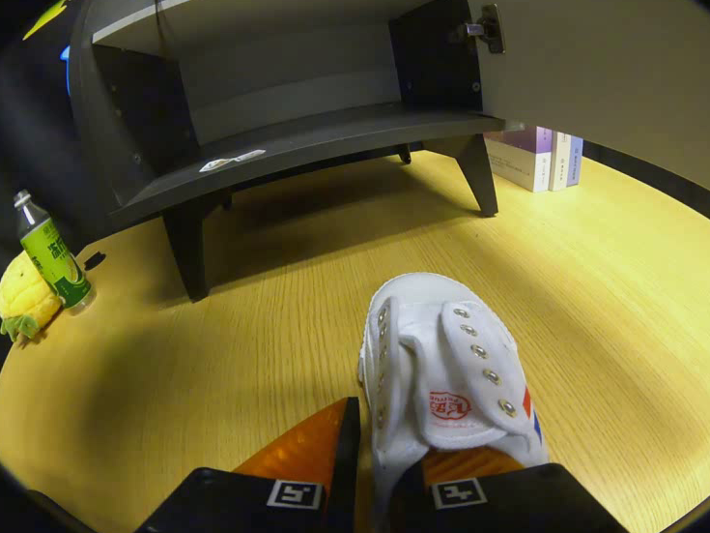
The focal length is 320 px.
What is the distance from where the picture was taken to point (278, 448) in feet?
0.316

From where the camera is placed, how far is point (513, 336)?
0.190 metres

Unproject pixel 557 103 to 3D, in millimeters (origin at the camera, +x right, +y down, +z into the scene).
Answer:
(141, -136, 162)

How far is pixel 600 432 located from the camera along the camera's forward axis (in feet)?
0.374

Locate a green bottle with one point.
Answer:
(53, 254)

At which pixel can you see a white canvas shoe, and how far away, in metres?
(445, 364), 0.118 metres

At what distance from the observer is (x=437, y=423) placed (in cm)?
9.6

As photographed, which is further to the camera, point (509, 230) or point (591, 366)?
point (509, 230)

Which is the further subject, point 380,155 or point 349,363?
point 380,155

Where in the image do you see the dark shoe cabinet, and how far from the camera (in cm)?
(298,150), 22.2 cm

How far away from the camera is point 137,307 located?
292 mm

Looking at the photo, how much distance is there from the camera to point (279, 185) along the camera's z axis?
20.34 inches

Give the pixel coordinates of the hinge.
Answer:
(485, 27)

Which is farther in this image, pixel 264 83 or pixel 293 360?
pixel 264 83

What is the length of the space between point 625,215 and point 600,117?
0.777 feet

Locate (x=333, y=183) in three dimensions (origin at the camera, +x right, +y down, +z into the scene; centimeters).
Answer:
(-3.4, -14.7, 47.4)

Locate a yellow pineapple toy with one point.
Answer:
(24, 297)

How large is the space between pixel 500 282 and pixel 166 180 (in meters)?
0.310

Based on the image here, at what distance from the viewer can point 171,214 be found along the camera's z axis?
247mm

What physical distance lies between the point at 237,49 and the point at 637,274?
615 millimetres

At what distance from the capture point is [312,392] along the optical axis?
0.601ft

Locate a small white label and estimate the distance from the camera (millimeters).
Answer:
[213,166], 235 millimeters

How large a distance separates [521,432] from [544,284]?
172 millimetres
